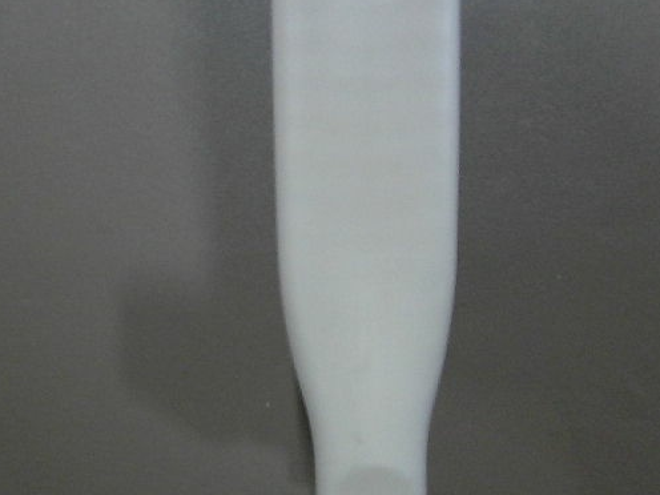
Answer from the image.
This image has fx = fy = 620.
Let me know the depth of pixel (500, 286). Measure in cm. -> I'd estimate 18.7 cm.
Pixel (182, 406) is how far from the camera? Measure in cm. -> I'd say 19.4 cm.
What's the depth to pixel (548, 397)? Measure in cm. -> Estimated at 18.9 cm.
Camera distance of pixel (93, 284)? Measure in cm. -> The camera is 19.3 cm from pixel (93, 284).
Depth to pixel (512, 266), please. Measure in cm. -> That's 18.6 cm.
